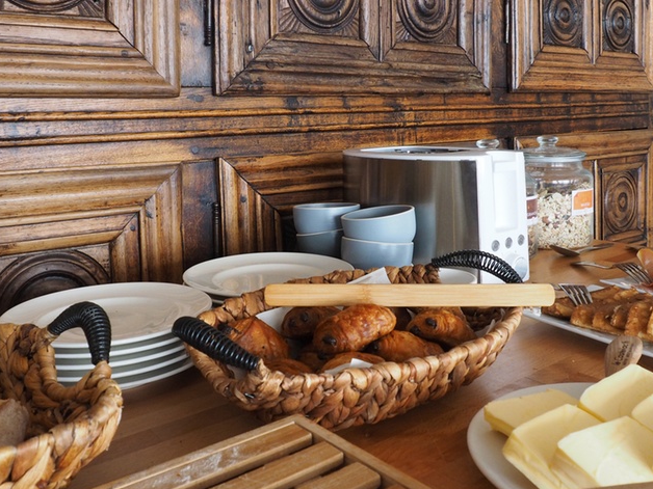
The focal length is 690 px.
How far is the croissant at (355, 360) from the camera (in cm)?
71.8
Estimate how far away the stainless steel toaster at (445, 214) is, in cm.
120.8
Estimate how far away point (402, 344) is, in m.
0.759
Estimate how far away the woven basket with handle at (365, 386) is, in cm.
65.2
